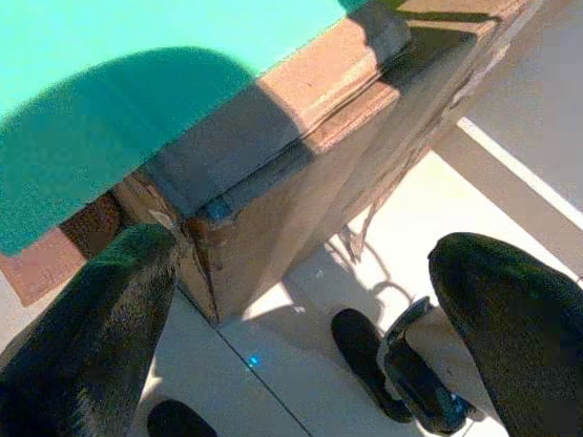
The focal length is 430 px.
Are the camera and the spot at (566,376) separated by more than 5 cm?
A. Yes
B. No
A
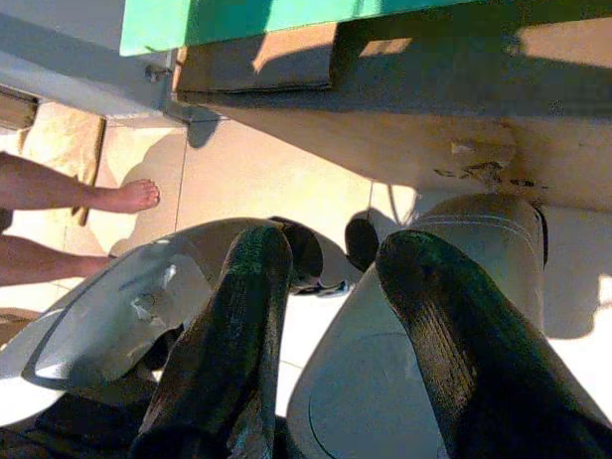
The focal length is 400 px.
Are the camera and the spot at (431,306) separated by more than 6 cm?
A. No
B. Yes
B
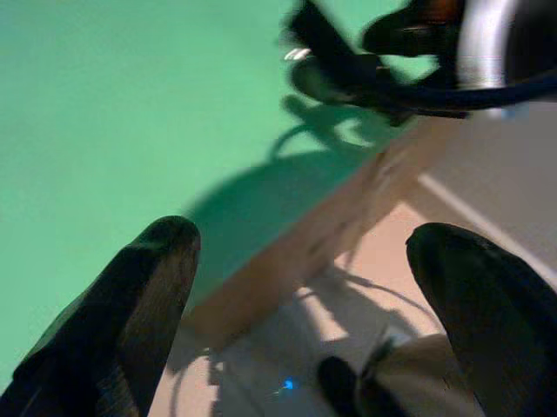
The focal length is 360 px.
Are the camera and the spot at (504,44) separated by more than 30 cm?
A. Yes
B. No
B
